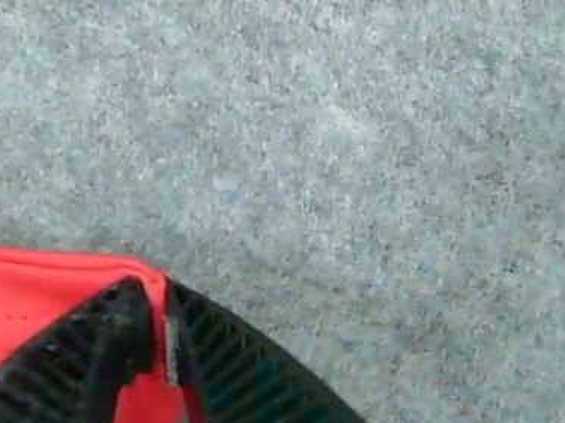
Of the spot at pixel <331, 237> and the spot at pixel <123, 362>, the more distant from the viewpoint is the spot at pixel <331, 237>.
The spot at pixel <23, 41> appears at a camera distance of 151 millimeters.
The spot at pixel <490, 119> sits 189 millimeters from the camera.
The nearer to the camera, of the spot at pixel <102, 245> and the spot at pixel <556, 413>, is the spot at pixel <102, 245>.
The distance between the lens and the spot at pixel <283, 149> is 170 millimeters.
